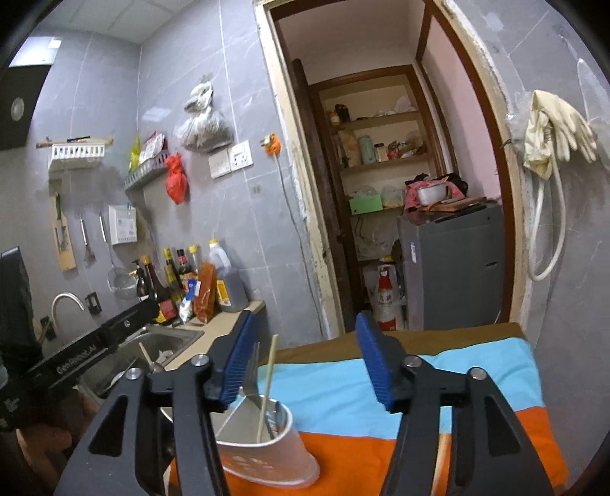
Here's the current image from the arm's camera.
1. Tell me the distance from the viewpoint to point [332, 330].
~77.8cm
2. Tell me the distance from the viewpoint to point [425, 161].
~165.3cm
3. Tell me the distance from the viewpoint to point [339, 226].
~135.9cm
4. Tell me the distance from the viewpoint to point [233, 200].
~75.4cm
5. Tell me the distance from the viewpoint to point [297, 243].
~72.9cm
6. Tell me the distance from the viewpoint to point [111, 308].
~67.6cm
